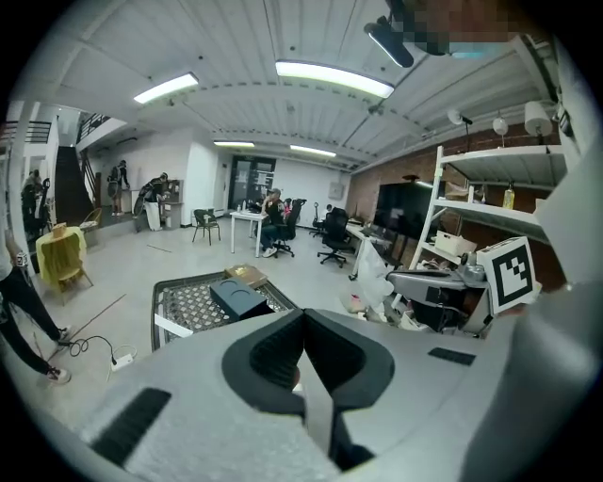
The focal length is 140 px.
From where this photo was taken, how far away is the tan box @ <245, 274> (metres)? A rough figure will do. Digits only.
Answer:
0.78
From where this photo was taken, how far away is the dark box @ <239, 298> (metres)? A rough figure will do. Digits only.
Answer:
0.55
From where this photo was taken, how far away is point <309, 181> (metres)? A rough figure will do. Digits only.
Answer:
5.23
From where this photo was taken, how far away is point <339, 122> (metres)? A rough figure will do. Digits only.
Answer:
2.44
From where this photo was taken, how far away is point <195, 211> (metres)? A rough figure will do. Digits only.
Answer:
2.55
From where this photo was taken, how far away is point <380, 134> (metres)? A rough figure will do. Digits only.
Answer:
2.42
